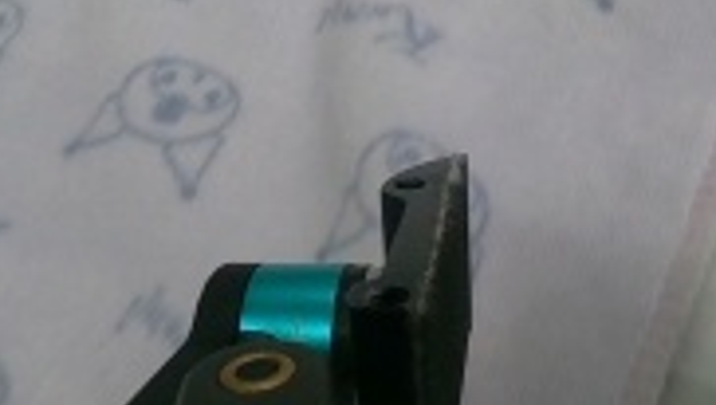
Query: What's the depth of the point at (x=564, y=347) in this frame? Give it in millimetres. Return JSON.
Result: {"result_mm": 117}
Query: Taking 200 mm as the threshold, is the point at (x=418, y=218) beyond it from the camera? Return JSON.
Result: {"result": false}
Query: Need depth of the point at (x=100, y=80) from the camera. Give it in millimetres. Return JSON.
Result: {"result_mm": 167}
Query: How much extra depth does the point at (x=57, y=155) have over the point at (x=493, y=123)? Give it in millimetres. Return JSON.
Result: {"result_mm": 22}
